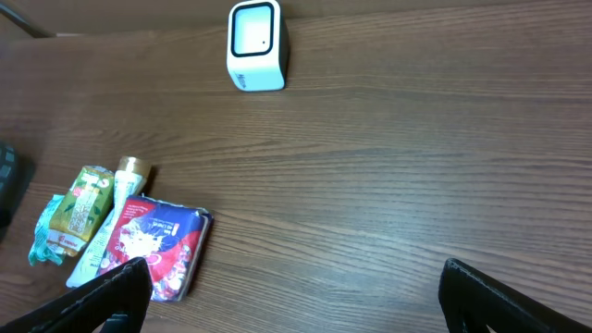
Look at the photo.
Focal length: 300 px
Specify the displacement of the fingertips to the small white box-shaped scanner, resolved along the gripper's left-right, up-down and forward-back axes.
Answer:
2.3 inches to the left; 1.4 inches up; 16.6 inches forward
